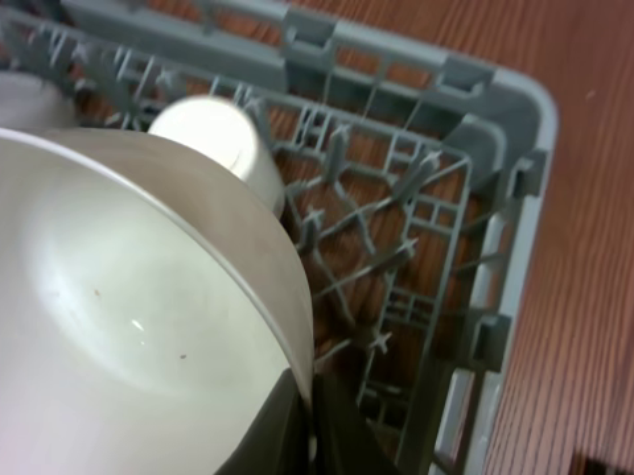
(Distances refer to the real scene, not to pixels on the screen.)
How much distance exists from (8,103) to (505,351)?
29.3 cm

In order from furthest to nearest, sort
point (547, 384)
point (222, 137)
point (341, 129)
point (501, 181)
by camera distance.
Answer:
point (547, 384), point (501, 181), point (341, 129), point (222, 137)

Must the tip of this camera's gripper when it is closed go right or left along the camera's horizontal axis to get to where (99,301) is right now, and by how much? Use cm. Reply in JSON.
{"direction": "left", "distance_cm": 6.5}

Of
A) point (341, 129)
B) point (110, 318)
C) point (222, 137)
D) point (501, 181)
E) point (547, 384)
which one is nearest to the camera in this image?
point (110, 318)

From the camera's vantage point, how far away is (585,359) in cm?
31.4

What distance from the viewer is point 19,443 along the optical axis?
116 mm

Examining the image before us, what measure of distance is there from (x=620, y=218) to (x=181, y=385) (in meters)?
0.343

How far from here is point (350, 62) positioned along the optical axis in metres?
0.273

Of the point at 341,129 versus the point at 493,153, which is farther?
the point at 493,153

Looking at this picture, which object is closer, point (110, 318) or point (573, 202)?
point (110, 318)

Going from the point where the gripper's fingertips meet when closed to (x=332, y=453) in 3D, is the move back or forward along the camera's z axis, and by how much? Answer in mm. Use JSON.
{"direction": "back", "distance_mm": 35}

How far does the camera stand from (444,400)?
0.245m

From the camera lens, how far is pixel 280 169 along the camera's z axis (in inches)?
12.54

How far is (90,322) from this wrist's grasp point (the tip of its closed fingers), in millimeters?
79

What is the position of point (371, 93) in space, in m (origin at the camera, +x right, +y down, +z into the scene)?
(0.036, -0.096, 0.284)

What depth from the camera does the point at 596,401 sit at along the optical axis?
30.9cm

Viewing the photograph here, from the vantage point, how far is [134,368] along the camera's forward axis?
0.135 metres

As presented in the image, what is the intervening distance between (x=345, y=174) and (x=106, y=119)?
18.5 centimetres

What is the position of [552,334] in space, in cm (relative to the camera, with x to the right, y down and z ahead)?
(17.4, 7.2, 31.7)

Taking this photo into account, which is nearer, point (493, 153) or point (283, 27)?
point (283, 27)

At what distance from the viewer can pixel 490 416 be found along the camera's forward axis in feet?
0.676

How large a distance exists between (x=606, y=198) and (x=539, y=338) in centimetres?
12.1

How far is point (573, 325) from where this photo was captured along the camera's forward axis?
318 mm

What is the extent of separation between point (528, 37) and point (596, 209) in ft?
0.495

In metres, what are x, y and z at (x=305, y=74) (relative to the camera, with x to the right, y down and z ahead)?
(-0.008, -0.109, 0.287)

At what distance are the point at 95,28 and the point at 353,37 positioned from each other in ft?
0.627

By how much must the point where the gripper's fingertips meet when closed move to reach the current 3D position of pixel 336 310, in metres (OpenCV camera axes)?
(0.015, 0.017, 0.208)
